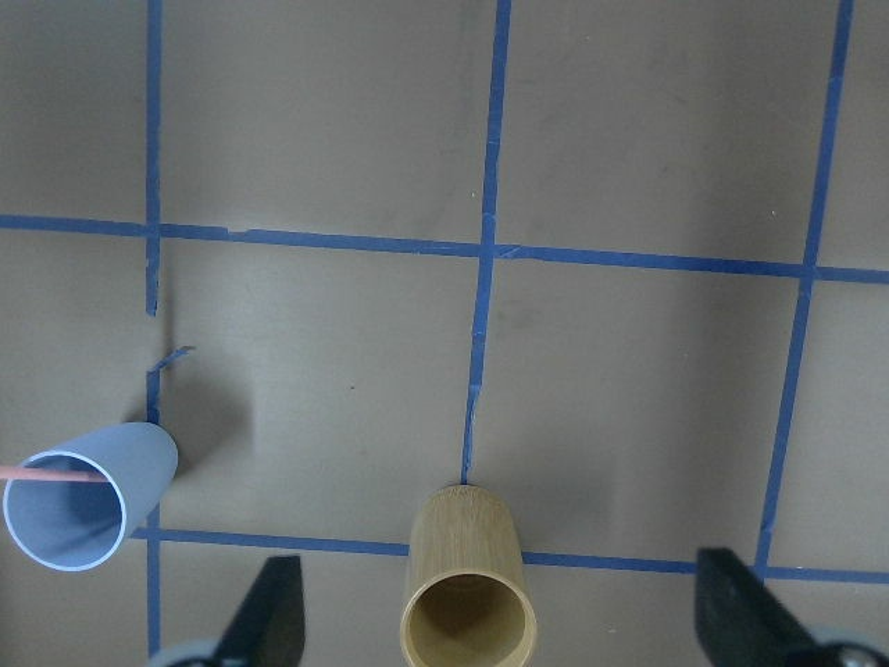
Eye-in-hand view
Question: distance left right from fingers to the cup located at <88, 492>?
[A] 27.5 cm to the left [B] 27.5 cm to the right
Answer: [A] 27.5 cm to the left

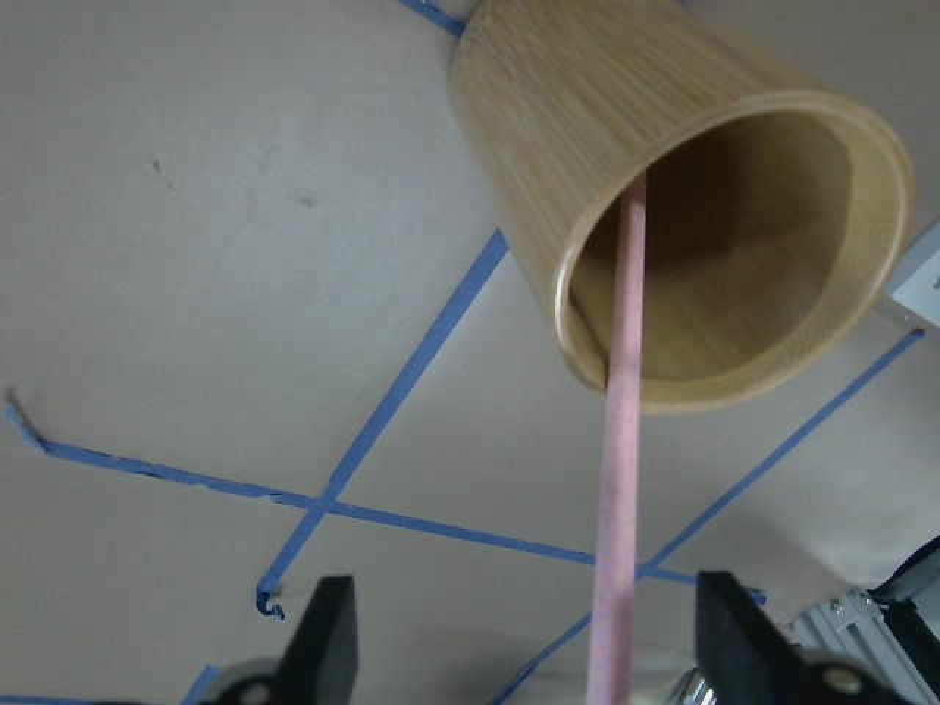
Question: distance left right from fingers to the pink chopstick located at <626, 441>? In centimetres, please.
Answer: 2.0 cm to the right

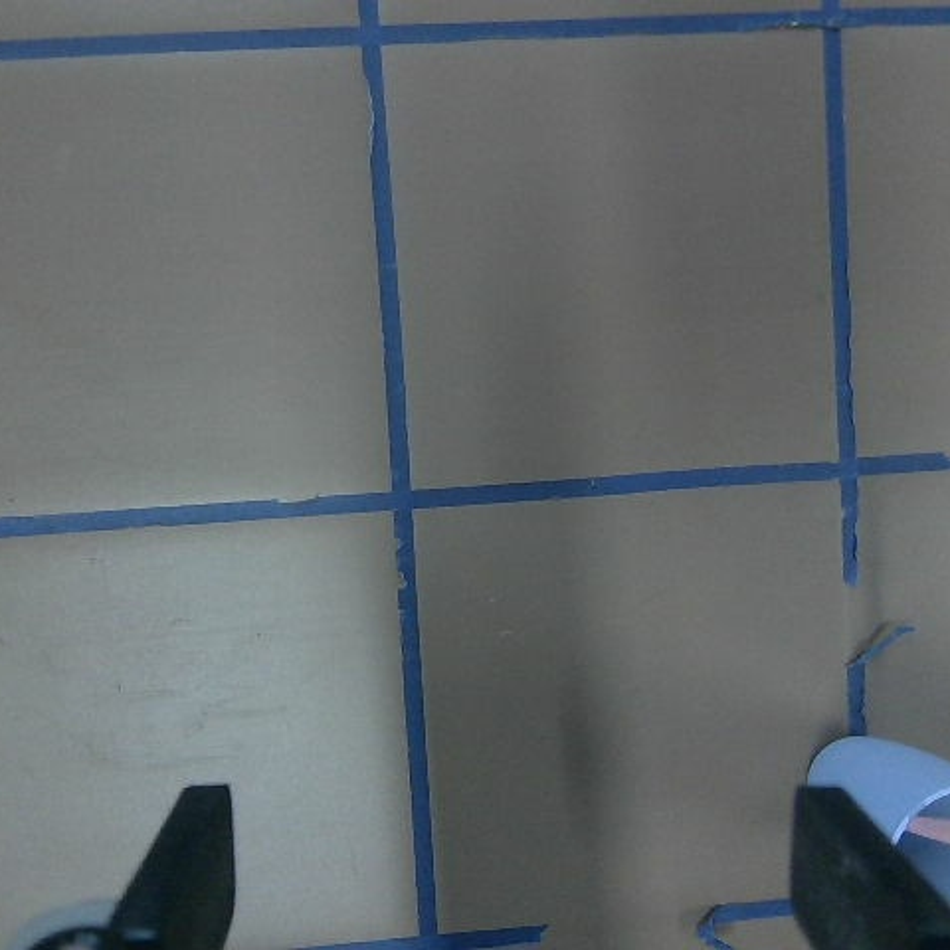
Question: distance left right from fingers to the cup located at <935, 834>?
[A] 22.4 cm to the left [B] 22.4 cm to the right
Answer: [B] 22.4 cm to the right

